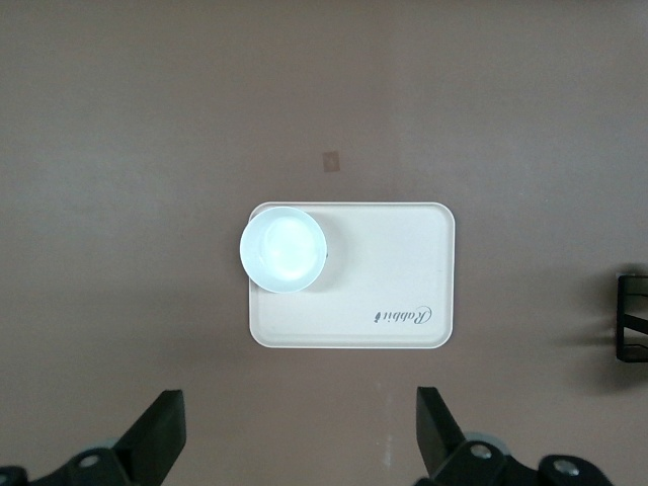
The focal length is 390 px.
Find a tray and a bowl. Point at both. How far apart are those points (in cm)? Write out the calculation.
Tray: pixel (381, 294), depth ≈ 59.3 cm
Bowl: pixel (281, 240), depth ≈ 57.4 cm
Difference across the image ≈ 16.8 cm
Depth difference = 59.3 − 57.4 = 1.9 cm
Straight-line distance = √(difference across the image² + depth difference²) = √(16.8² + 1.9²) = 16.9 cm
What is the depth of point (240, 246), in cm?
53.6
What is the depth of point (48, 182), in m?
0.594
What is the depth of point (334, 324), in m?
0.597
